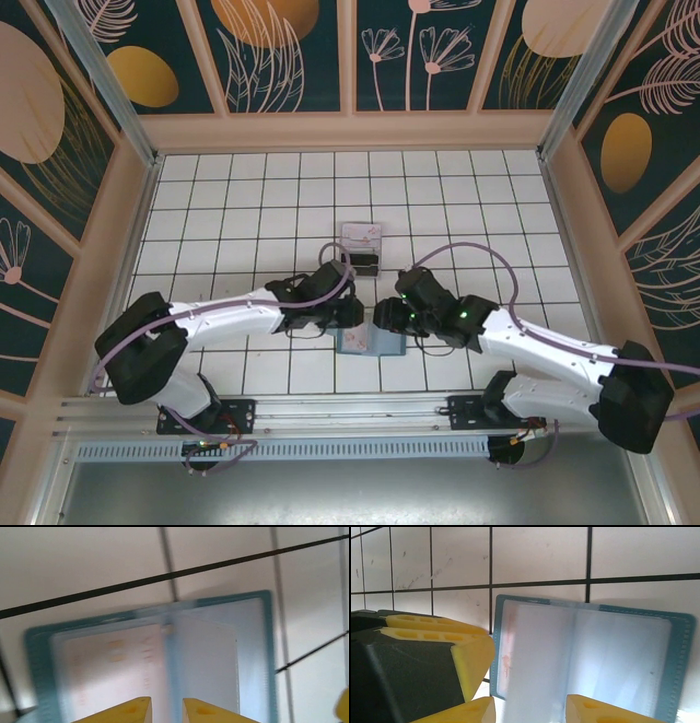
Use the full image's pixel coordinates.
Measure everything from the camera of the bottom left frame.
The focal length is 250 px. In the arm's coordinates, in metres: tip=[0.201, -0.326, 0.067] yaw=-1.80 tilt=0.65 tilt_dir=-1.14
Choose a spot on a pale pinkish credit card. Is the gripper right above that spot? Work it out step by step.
Pale pinkish credit card: pixel (108, 667)
Spot straight below the gripper: (117, 672)
Offset right in the image ≈ -0.005 m
Offset up in the image ≈ 0.003 m
Image right, in the arm's axes = (cos(yaw), sin(yaw)) = (cos(-1.80), sin(-1.80)) = (-0.227, -0.974)
Image up, in the arm's axes = (-sin(yaw), cos(yaw)) = (0.974, -0.227)
Move = offset right · image right + offset up · image up = -0.005 · (-0.227, -0.974) + 0.003 · (0.974, -0.227) = (0.004, 0.004) m
New position = tip + move = (0.201, -0.326) + (0.004, 0.004) = (0.205, -0.322) m
Length of the move = √(0.004² + 0.004²) = 0.006 m
Lined up (within 0.02 m)? 0.006 < 0.02, so yes
